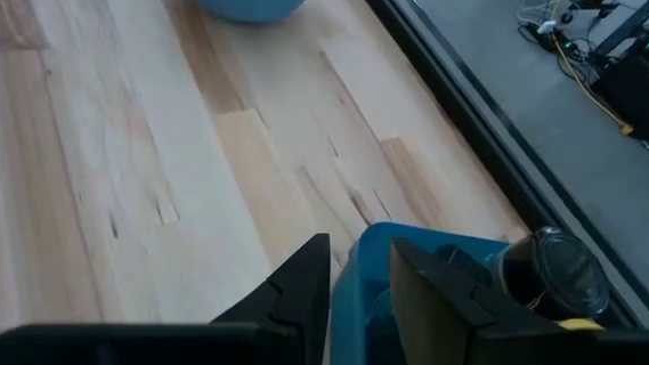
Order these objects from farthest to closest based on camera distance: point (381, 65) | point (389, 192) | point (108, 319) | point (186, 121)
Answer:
point (381, 65) → point (389, 192) → point (186, 121) → point (108, 319)

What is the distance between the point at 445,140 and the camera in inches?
14.08

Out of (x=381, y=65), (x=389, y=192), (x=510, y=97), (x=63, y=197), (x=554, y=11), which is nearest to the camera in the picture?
(x=63, y=197)

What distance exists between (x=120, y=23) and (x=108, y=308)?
0.775 feet

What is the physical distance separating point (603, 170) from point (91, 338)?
98.26 inches

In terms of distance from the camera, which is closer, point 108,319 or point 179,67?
point 108,319

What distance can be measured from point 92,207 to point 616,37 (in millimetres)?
3273

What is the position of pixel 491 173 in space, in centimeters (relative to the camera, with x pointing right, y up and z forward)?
(15.9, 0.8, 35.2)

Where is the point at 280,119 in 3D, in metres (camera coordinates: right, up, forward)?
(-0.037, 0.052, 0.309)

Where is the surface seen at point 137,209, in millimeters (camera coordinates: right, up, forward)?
(-119, -17, 236)

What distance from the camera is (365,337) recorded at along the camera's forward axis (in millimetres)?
179

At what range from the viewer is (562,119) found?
7.044 feet

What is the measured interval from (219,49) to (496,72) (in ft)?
7.334

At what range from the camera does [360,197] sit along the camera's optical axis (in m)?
0.293

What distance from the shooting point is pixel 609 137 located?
2194 millimetres

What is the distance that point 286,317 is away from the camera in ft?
0.197

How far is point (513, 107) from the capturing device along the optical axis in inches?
80.81

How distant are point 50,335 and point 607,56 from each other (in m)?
3.289

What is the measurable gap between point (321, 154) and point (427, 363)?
237 mm

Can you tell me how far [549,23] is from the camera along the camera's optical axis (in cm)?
259.4

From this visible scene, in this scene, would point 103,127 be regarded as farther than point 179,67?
No

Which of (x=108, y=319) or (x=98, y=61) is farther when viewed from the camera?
(x=98, y=61)

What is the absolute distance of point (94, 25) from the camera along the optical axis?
30.2 cm
